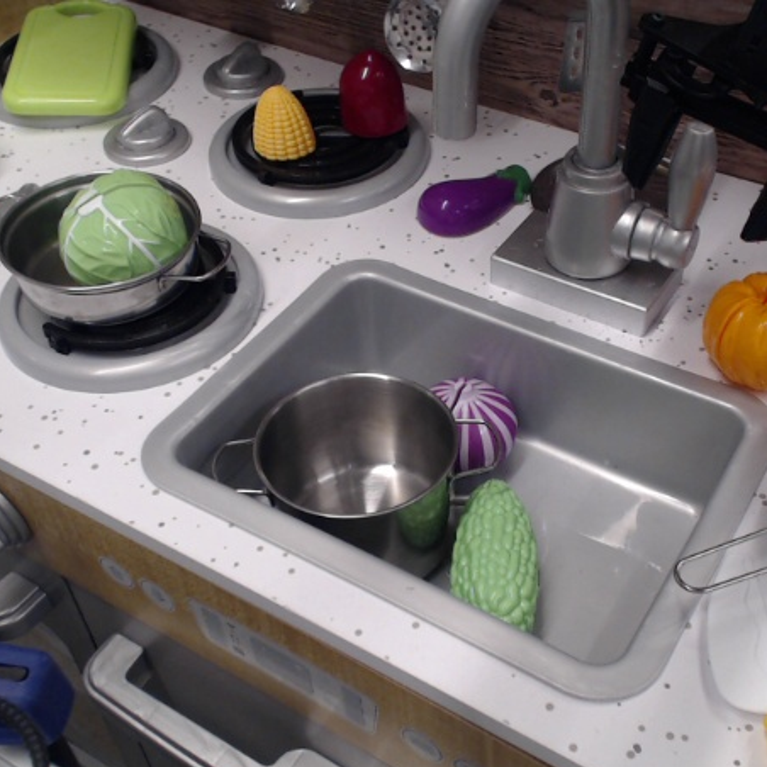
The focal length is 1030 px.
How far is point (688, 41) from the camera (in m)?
0.395
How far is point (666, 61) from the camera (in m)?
0.403
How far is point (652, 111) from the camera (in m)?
0.409
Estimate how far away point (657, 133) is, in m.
0.415
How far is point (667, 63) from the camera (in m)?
0.403
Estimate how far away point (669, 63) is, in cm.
40.3
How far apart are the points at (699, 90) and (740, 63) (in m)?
0.028
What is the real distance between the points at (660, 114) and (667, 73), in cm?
1.5
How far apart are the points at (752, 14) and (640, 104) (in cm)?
5.6
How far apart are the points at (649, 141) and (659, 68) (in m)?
0.029
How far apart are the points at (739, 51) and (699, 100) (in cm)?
3.1
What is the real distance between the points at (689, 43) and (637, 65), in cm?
2.4
